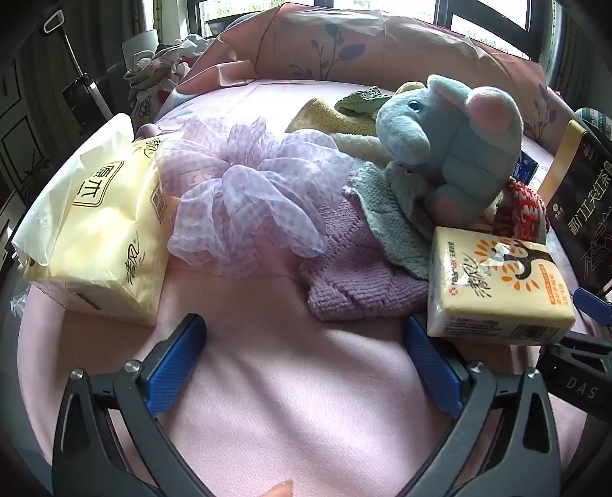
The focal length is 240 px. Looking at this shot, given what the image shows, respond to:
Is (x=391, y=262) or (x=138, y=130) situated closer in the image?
(x=391, y=262)

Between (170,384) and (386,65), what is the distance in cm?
57.0

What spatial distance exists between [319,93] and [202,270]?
331 mm

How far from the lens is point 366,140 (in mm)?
172

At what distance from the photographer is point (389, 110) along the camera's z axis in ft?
0.39

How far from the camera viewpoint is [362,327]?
0.10 meters

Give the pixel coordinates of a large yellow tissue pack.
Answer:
[96,229]

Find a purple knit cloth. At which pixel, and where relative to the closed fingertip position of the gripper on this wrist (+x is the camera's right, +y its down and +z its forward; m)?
[356,275], offset (0.023, -0.023, -0.027)

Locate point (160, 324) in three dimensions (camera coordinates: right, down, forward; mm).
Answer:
(-75, 38, 100)

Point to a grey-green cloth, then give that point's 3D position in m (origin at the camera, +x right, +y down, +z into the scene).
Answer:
(390, 214), at (0.047, -0.020, 0.124)

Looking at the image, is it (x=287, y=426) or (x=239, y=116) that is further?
(x=239, y=116)

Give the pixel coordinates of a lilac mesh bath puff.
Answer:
[245, 187]

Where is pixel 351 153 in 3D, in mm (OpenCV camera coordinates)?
(36, -78, 176)

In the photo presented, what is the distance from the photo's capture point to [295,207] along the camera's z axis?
91 millimetres

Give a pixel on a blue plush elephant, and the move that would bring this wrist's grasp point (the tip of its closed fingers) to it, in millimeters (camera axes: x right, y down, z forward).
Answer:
(448, 130), offset (82, -104, -26)

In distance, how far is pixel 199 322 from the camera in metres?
0.10

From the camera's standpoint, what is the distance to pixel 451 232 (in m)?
0.10

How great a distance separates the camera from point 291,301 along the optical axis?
108 millimetres

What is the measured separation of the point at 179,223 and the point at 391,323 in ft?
0.34

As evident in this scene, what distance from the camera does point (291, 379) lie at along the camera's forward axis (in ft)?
0.28

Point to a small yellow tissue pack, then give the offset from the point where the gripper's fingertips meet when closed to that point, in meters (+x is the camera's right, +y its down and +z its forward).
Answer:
[497, 287], offset (0.074, -0.020, -0.064)

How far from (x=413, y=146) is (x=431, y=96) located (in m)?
0.04

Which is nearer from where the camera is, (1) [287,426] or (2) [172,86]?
(1) [287,426]
